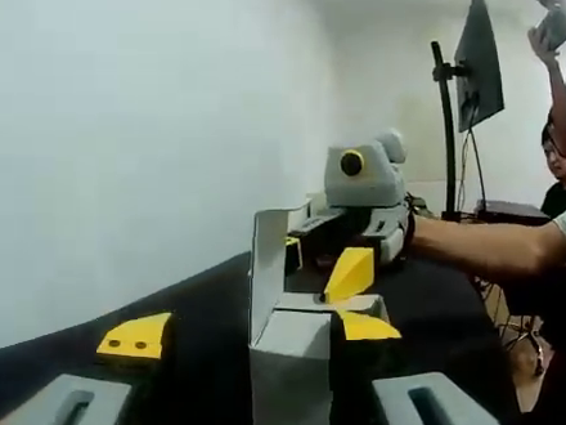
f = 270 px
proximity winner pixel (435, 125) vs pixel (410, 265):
pixel (410, 265)
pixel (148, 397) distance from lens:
54 millimetres
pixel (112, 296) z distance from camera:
459 millimetres
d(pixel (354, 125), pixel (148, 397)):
2496 millimetres
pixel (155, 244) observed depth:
567 millimetres
